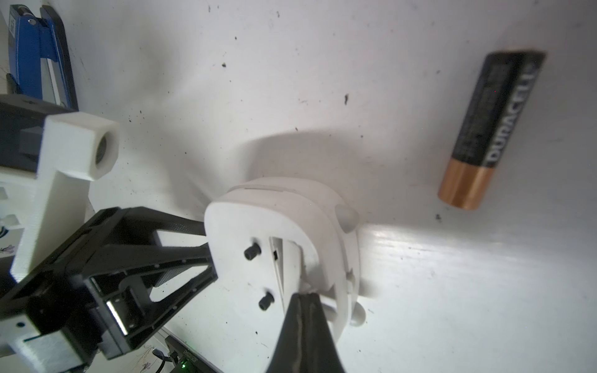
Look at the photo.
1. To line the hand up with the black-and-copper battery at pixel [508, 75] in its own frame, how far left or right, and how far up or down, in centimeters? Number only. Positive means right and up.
6.0, 8.7
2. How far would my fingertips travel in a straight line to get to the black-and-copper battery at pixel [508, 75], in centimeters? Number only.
10.6
